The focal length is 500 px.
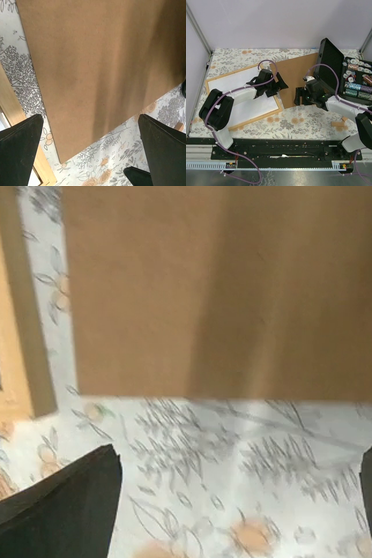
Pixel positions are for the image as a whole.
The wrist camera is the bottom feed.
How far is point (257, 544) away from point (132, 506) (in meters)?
0.06

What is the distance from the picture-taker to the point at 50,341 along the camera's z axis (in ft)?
0.79

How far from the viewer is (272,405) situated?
196 millimetres

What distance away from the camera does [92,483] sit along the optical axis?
0.12m

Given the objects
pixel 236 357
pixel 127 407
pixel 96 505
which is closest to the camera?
pixel 96 505

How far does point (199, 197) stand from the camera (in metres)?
0.20

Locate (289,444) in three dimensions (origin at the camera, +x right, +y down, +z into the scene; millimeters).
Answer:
(42, 29, 196)

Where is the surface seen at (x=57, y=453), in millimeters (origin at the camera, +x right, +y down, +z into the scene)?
(-61, 39, 247)

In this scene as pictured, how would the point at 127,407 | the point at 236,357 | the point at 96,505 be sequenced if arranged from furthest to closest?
the point at 127,407
the point at 236,357
the point at 96,505

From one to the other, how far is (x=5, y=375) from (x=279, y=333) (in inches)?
4.93

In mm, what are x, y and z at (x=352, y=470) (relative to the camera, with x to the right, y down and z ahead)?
(64, 38, 186)

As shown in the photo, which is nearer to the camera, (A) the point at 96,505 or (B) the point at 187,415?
(A) the point at 96,505

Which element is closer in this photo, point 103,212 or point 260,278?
point 260,278

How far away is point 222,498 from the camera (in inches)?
8.35

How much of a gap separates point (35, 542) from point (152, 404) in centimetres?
13.0

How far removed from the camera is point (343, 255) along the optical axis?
17.6 centimetres

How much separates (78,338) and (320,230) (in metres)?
0.12

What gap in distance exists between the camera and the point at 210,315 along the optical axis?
20.1 cm

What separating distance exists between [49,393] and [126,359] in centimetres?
4.4

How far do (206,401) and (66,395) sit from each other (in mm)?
71

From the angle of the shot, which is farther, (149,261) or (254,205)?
(149,261)

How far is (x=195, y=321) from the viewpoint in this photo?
20.4 cm

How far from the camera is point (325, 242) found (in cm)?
17.8
